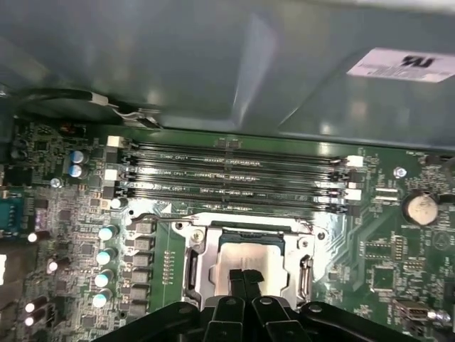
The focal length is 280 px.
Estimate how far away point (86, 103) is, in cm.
14.5
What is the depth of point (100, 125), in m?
0.186
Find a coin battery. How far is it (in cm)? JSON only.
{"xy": [419, 209], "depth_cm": 18.5}
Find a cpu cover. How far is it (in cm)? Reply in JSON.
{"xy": [199, 260], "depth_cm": 17.8}
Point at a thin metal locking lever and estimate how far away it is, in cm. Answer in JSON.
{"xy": [307, 265], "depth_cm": 18.0}
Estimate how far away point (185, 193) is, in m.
0.185
